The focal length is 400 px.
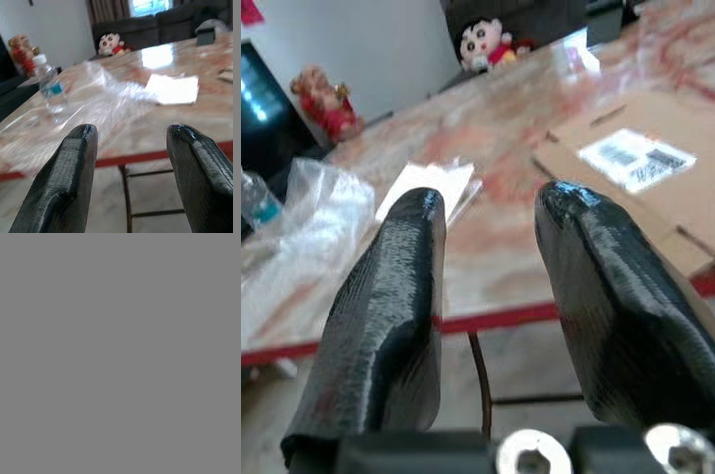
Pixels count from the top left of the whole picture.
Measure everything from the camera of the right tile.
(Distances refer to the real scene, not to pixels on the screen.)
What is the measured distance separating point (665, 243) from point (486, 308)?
10.3cm

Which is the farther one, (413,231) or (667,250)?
(667,250)

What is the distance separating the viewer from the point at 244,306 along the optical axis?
41.0 centimetres

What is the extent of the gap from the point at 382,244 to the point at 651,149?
27.3 centimetres

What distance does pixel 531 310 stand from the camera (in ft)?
0.75

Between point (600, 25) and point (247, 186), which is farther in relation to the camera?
point (600, 25)

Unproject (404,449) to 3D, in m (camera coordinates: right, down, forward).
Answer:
(-0.010, 0.029, 0.053)

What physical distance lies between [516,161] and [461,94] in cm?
50.1

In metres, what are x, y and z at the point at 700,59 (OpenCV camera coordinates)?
(0.231, -0.184, 0.427)

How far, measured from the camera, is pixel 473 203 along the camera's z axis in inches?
14.52

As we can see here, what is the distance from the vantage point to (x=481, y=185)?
394mm

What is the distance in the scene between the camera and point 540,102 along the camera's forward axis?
1.777 feet

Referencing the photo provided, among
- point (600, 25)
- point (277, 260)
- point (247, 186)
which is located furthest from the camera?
point (600, 25)

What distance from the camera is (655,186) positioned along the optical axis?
256 mm

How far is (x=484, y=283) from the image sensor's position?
26.0 cm

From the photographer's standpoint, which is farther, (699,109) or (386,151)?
(386,151)

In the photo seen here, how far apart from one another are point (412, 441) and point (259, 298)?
425 millimetres

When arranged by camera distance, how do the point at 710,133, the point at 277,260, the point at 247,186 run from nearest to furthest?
the point at 710,133
the point at 277,260
the point at 247,186

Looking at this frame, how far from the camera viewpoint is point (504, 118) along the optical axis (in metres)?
0.55

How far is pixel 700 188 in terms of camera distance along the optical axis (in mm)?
237

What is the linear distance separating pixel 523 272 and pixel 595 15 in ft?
2.17

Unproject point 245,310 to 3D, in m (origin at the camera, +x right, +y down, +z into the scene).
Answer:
(-0.243, 0.077, 0.403)

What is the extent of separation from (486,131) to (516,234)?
0.27 meters
